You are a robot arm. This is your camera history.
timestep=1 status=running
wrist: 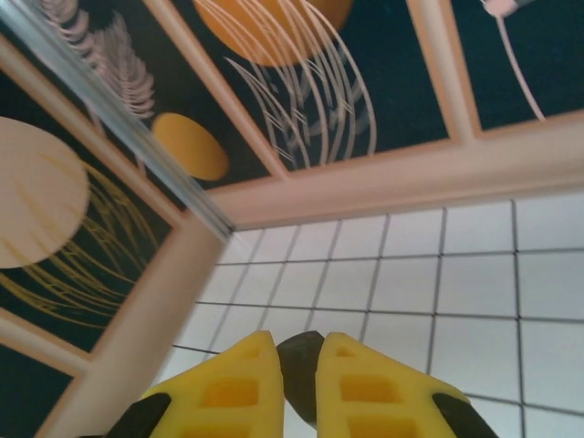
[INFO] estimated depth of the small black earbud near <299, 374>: 0.092 meters.
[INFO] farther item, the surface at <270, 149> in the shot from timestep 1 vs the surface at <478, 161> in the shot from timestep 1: The surface at <270, 149> in the shot from timestep 1.
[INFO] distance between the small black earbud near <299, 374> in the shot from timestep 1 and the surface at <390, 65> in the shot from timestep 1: 0.491 meters.
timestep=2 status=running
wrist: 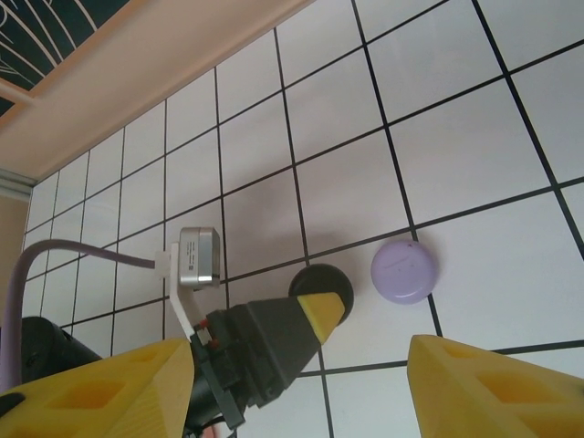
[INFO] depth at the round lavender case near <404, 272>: 0.266 meters.
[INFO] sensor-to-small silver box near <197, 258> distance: 0.243 meters.
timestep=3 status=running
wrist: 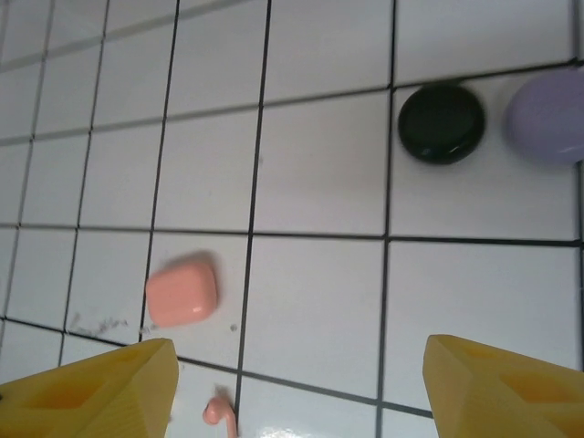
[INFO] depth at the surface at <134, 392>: 0.072 meters.
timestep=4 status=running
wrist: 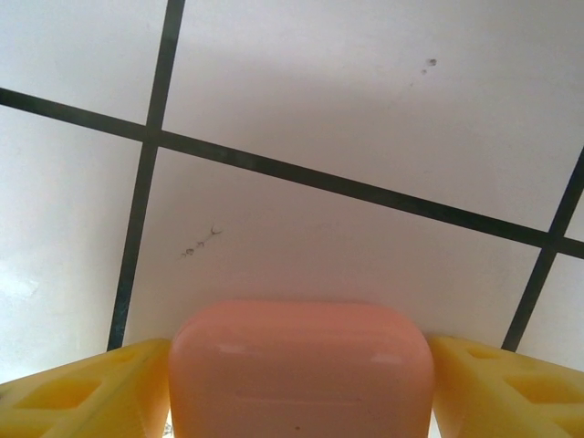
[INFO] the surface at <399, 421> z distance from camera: 0.075 meters.
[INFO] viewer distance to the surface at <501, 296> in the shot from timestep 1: 0.466 meters.
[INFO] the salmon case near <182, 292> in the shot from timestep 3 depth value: 0.268 meters.
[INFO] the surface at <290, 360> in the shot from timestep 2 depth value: 0.214 meters.
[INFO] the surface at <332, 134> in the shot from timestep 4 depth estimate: 0.084 meters.
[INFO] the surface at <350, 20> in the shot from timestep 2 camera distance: 0.383 meters.
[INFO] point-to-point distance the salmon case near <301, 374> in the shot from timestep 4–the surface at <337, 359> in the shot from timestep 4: 0.008 meters.
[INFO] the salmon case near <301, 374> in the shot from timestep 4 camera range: 0.073 meters.
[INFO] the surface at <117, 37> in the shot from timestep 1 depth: 0.607 meters.
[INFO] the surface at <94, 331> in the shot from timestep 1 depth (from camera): 0.680 meters.
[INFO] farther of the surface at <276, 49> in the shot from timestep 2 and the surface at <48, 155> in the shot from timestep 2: The surface at <48, 155> in the shot from timestep 2.
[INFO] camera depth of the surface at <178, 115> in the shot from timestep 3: 0.316 meters.
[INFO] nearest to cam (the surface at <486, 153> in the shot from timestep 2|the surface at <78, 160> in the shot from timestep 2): The surface at <486, 153> in the shot from timestep 2.
